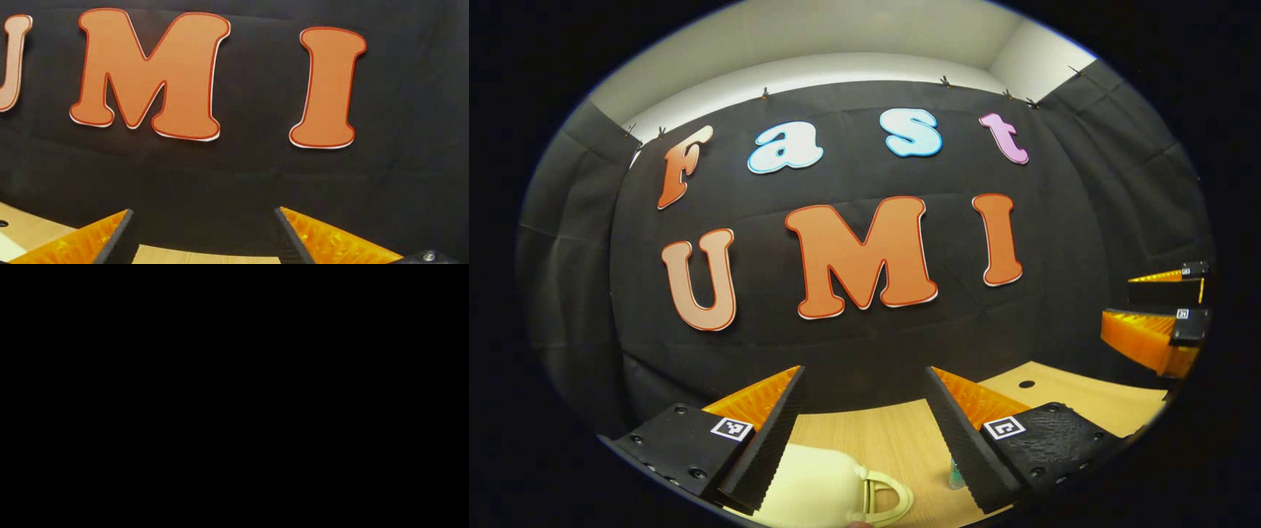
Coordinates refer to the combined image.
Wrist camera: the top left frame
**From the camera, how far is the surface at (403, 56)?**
61.4 cm.

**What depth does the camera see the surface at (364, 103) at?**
62.6 cm.

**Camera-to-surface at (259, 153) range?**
63.6 cm.

